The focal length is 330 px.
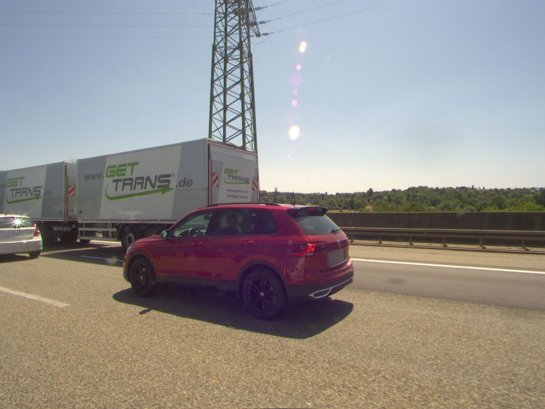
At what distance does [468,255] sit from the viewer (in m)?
11.6

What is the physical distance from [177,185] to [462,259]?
31.2 feet

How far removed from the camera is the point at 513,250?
39.9ft

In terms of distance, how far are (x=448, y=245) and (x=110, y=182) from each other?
13638mm

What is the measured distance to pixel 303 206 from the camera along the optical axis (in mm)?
5261

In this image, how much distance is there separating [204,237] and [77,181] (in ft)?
35.8

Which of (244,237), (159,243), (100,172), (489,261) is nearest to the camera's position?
(244,237)

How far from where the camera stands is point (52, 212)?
15.2m

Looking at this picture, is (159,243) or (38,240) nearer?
(159,243)

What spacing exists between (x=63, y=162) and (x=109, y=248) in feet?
13.7

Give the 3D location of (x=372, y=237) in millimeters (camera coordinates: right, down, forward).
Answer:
(4886, 1560, 16170)

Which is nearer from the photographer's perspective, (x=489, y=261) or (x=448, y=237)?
(x=489, y=261)

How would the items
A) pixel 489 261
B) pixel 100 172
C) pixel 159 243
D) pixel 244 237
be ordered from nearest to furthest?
pixel 244 237, pixel 159 243, pixel 489 261, pixel 100 172

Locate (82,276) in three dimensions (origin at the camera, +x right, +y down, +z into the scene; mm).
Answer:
(-4589, 1666, 8142)

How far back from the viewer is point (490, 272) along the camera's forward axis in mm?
8315

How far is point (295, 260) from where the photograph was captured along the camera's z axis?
14.6 feet

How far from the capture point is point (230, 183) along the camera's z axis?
35.7ft

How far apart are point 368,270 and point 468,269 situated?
2.72 meters

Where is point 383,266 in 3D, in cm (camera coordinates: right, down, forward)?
(309, 167, 925)

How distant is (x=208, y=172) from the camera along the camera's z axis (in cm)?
1008

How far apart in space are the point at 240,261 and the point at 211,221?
0.92 m

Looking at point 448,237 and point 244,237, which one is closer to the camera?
point 244,237

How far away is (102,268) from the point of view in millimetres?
9160
